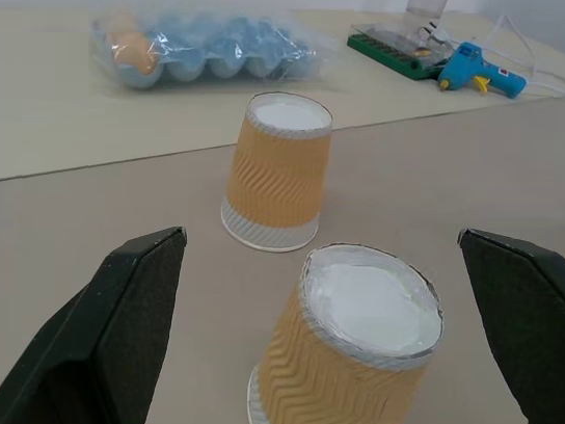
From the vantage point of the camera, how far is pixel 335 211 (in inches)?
12.44

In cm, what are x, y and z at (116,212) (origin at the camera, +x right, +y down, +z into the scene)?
(-11.2, 0.0, 28.0)

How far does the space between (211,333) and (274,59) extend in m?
0.341

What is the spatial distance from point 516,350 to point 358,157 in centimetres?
31.8

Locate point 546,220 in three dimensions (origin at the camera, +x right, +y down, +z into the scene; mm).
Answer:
(232, 8, 354)

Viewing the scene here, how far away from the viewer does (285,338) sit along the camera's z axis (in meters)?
0.154

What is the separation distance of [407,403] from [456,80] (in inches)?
20.45

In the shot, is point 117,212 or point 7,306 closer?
point 7,306

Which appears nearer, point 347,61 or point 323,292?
point 323,292

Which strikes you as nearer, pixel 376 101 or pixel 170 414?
pixel 170 414

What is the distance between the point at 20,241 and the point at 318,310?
202 millimetres

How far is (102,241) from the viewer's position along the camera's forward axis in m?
0.257

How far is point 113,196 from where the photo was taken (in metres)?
0.292

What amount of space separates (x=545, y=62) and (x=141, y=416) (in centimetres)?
93.7

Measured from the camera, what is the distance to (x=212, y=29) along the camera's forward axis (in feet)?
1.468

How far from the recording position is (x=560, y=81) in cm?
69.4

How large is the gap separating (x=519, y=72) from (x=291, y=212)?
0.643 metres

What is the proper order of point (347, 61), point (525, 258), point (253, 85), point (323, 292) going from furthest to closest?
point (347, 61) → point (253, 85) → point (323, 292) → point (525, 258)

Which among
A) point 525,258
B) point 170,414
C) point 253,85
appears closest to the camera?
point 525,258

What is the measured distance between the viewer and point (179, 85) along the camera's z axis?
445 millimetres

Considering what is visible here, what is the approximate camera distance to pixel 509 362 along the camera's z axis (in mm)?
81

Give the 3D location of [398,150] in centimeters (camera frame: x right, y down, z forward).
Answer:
(11.5, -6.2, 40.9)

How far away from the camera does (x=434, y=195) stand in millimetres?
355
